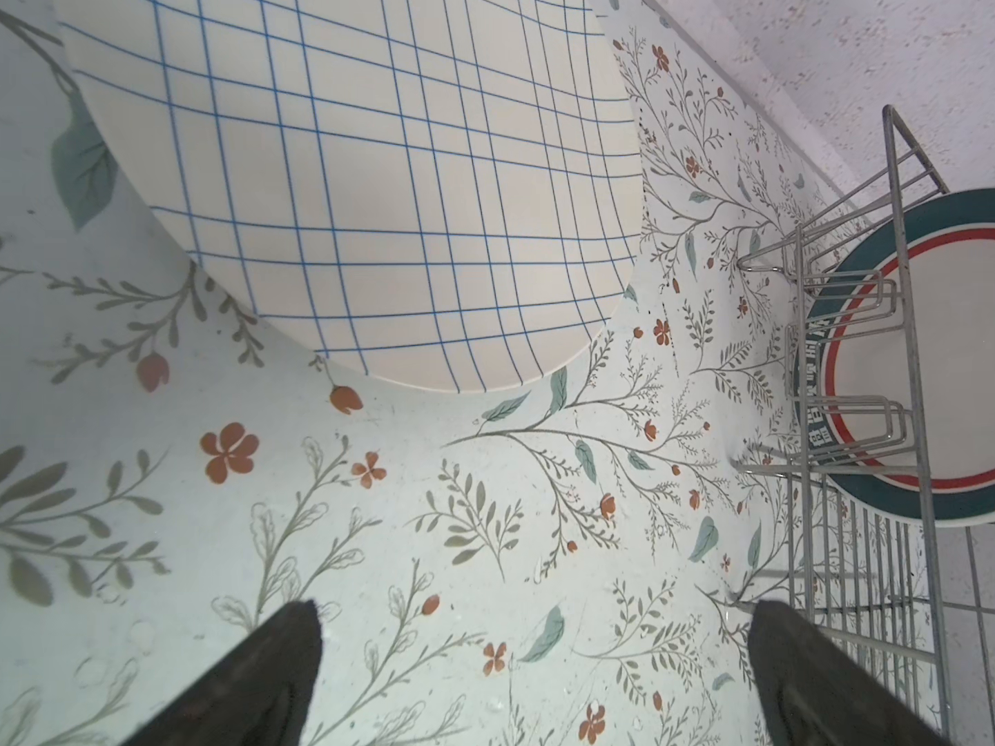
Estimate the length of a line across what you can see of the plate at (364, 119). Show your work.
Real span ~ 23.6 cm
Edge pixels: (124, 171), (641, 171)
Span in pixels = 641 - 124 = 517 px
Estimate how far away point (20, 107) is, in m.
0.13
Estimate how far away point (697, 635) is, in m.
0.27
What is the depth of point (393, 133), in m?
0.19
